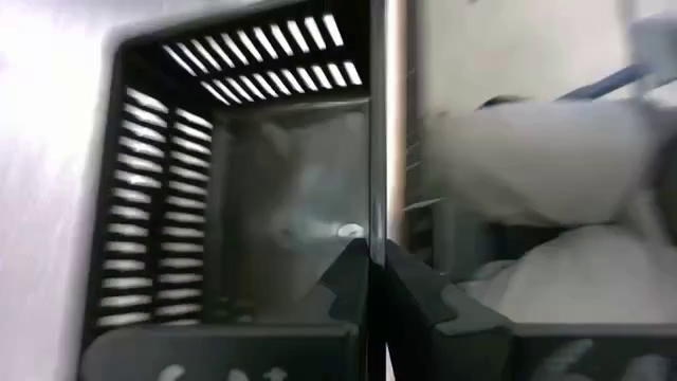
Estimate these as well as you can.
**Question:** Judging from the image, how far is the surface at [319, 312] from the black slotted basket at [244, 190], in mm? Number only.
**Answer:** 154

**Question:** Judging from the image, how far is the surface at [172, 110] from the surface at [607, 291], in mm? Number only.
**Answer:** 581

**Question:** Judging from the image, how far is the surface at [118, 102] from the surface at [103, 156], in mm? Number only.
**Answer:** 28

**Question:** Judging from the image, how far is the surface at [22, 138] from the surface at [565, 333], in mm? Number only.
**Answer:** 243

